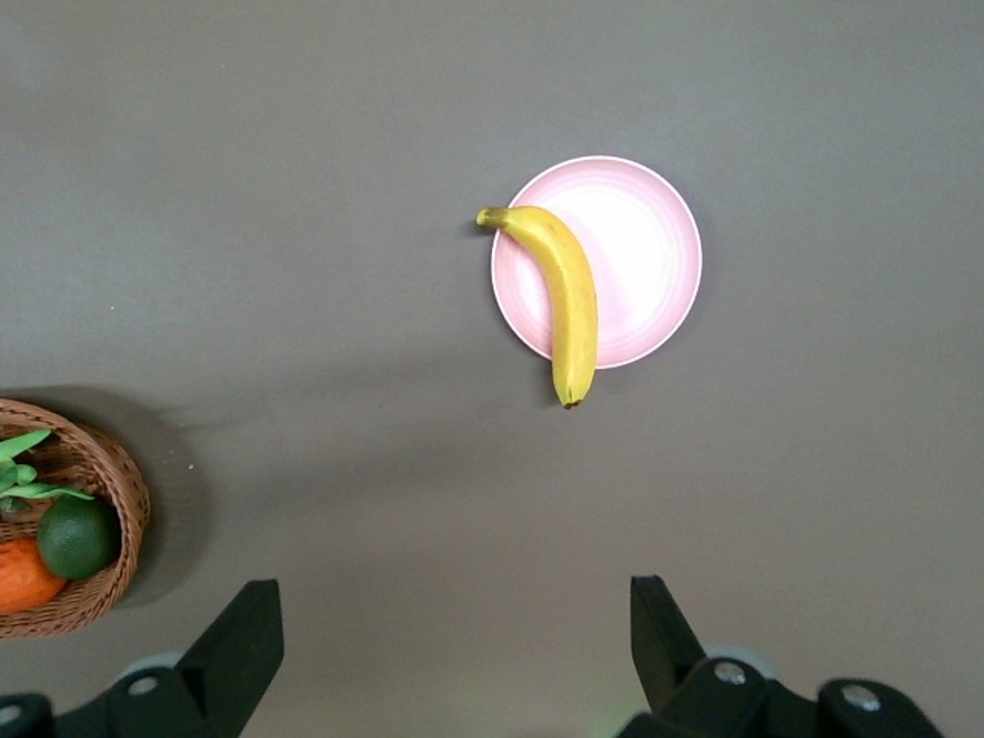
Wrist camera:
1. fingertips—the long yellow banana at pixel (534,226) distance?
Approximately 16.6in.
